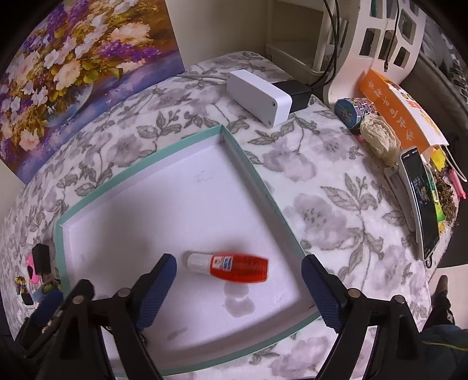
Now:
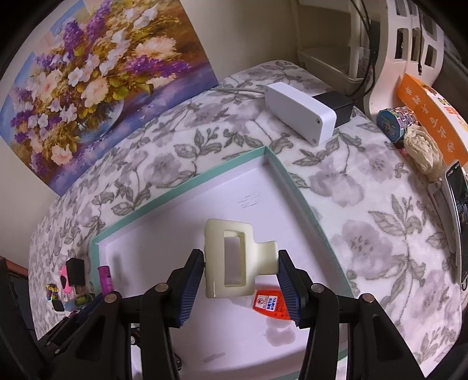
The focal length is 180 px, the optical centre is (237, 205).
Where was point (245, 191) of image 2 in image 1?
[201, 167]
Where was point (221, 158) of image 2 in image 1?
[180, 137]
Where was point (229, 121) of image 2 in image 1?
[190, 104]
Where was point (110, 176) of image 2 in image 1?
[74, 159]
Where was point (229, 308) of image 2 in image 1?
[187, 276]
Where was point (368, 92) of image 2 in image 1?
[328, 83]
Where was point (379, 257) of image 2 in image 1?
[333, 229]
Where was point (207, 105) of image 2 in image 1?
[171, 90]
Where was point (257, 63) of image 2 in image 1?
[224, 53]
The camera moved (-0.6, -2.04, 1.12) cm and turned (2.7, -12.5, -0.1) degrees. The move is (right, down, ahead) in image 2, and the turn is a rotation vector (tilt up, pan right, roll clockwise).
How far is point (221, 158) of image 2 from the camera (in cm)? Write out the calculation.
In image 1: (180, 137)
Lens distortion: too large to triangulate
Estimated depth: about 24.3 cm
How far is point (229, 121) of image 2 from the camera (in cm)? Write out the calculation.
In image 1: (190, 104)
Lens distortion: too large to triangulate
Estimated depth: about 26.9 cm
